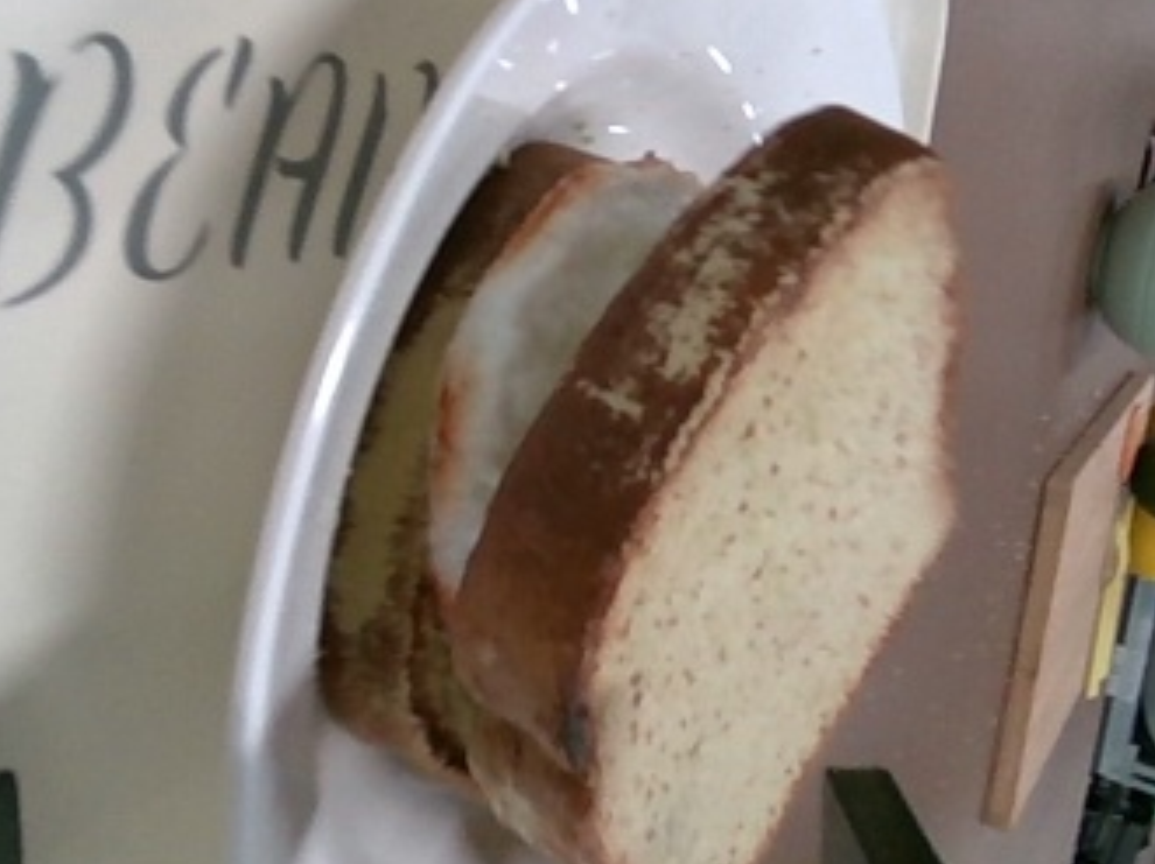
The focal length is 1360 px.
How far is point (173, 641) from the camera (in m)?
0.182
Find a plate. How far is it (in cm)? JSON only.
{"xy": [701, 8], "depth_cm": 24.0}
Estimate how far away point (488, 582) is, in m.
0.164
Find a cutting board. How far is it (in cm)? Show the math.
Pixel: (1069, 627)
Edge pixels: (1038, 781), (1109, 399)
Apparent span = sqrt((1109 - 1038)^2 + (781 - 399)^2) = 389 px
Physical span ≈ 27.0 cm
Depth = focal length * physical span / apparent span = 1360 * 27.0 / 389 = 94.4 cm
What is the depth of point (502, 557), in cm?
16.3
